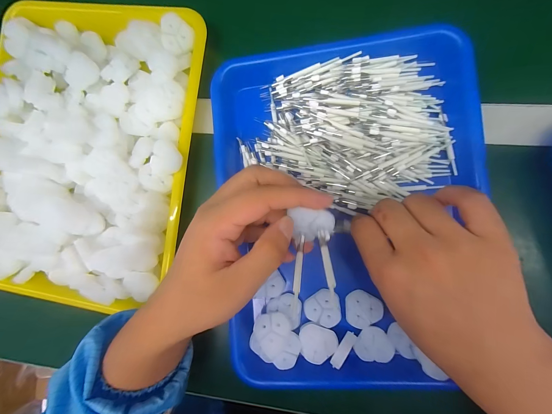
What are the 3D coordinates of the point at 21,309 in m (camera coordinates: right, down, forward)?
(-0.526, 0.211, 0.510)

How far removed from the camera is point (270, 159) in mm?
268

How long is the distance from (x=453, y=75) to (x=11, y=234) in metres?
0.491

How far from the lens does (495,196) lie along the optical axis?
274 millimetres

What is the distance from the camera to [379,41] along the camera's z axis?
0.788ft

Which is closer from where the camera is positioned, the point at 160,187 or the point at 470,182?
the point at 470,182

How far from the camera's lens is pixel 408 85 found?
0.235 meters

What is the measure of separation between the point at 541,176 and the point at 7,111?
0.556 meters

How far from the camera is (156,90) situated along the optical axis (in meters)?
0.259

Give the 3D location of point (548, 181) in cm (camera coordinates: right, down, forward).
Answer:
(26.9, -2.5, 24.3)

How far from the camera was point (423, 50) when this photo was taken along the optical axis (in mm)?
240

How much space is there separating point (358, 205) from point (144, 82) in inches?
10.25

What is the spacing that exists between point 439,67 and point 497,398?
271 millimetres

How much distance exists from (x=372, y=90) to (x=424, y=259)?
0.158m

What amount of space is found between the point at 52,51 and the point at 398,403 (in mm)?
517

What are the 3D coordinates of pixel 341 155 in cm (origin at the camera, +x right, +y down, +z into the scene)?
(6.4, -5.1, 24.2)

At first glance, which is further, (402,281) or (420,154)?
(420,154)

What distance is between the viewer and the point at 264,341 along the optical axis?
244 millimetres

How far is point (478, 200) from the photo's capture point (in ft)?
0.537

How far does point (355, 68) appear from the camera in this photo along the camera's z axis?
23.3cm

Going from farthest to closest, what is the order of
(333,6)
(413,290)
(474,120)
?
(333,6), (474,120), (413,290)

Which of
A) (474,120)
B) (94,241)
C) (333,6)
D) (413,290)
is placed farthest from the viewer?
(333,6)
